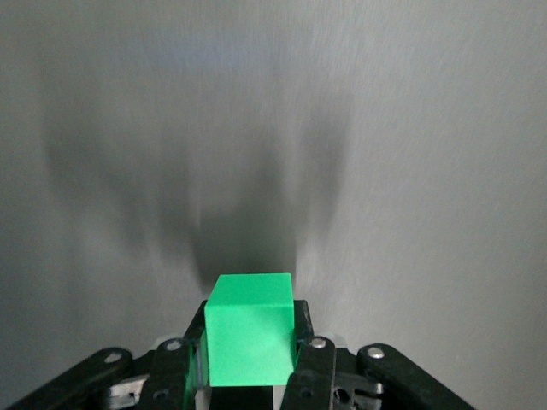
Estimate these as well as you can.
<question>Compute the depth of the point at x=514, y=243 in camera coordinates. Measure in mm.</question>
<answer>~178 mm</answer>
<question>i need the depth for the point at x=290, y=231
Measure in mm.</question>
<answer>~171 mm</answer>
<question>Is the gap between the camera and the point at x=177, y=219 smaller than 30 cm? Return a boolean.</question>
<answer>true</answer>
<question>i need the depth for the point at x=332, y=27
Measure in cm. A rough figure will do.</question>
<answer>~15 cm</answer>
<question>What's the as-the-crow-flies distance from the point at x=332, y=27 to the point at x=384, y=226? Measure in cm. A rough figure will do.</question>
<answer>~10 cm</answer>
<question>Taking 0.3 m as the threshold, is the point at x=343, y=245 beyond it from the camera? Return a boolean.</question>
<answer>false</answer>
